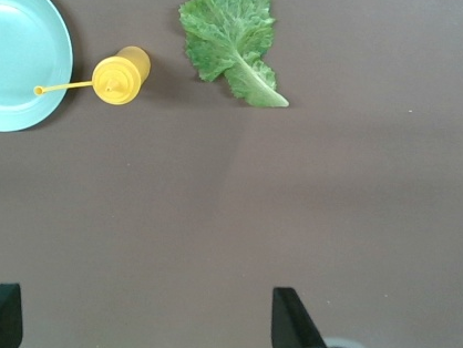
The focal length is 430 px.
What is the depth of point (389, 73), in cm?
54.5
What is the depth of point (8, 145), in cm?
59.1
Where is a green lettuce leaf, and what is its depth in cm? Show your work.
Position in the image: (226, 22)
Edge pixels: (187, 55), (271, 40)
Apparent span = √((271 − 187)² + (55 − 40)²) = 85 px
Physical span ≈ 10.7 cm
Distance from the camera = focal length × physical span / apparent span = 430 × 10.7 / 85 = 54.1 cm
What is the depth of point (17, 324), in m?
0.145
